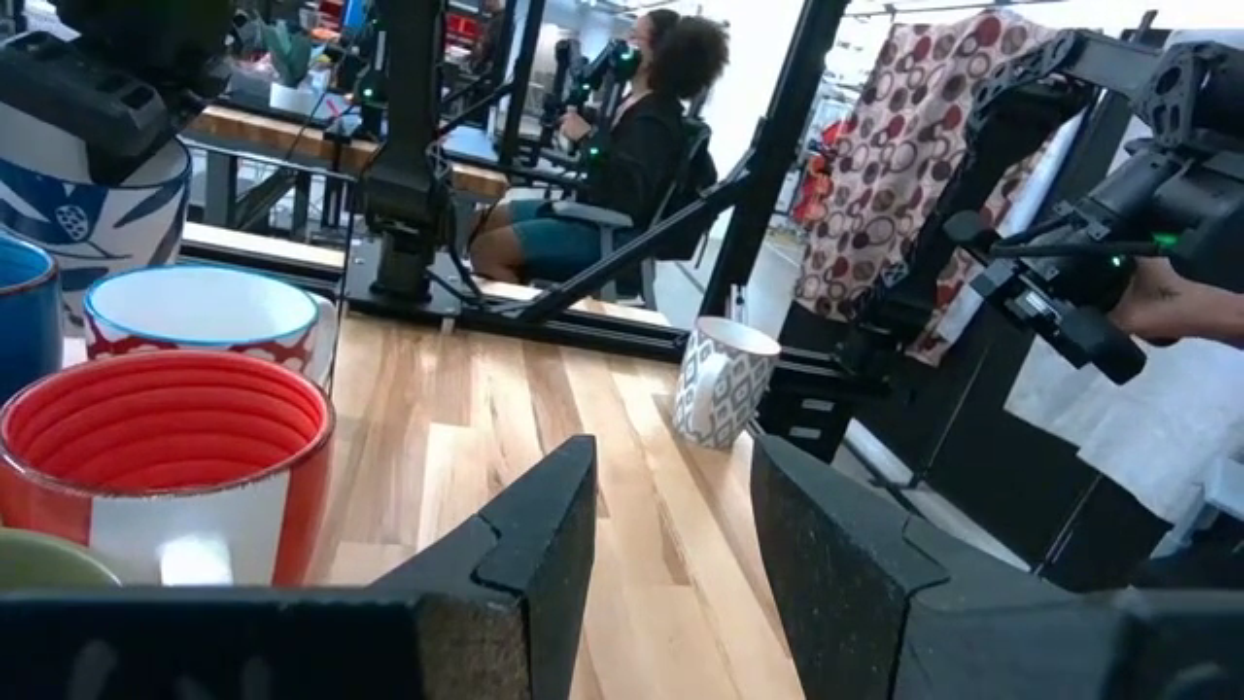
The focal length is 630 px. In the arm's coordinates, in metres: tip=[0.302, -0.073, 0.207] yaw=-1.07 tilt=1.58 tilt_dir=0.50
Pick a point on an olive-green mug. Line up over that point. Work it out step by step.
Olive-green mug: pixel (45, 562)
Going straight down, the gripper lands: below the image
Error right in the image: about -0.140 m
Error up in the image: about 0.033 m
Image right, in the arm's axes = (cos(yaw), sin(yaw)) = (cos(-1.07), sin(-1.07)) = (0.480, -0.877)
Image up, in the arm's axes = (-sin(yaw), cos(yaw)) = (0.877, 0.480)
Move = error right * image right + error up * image up = -0.140 * (0.480, -0.877) + 0.033 * (0.877, 0.480) = (-0.038, 0.139) m
Goal = tip + move = (0.302, -0.073) + (-0.038, 0.139) = (0.264, 0.066) m
Length of the move = sqrt((-0.038)^2 + 0.139^2) = 0.144 m
Lined up already (within 0.02 m)? 0.144 >= 0.02, so no
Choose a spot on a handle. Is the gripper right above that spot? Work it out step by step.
Handle: pixel (325, 329)
Going straight down, the gripper lands: below the image
Error right in the image: about -0.142 m
Error up in the image: about 0.191 m
Image right, in the arm's axes = (cos(yaw), sin(yaw)) = (cos(-1.07), sin(-1.07)) = (0.480, -0.877)
Image up, in the arm's axes = (-sin(yaw), cos(yaw)) = (0.877, 0.480)
Move = error right * image right + error up * image up = -0.142 * (0.480, -0.877) + 0.191 * (0.877, 0.480) = (0.099, 0.216) m
Goal = tip + move = (0.302, -0.073) + (0.099, 0.216) = (0.401, 0.143) m
Length of the move = sqrt(0.099^2 + 0.216^2) = 0.238 m
Lined up (within 0.02 m)? 0.238 >= 0.02, so no
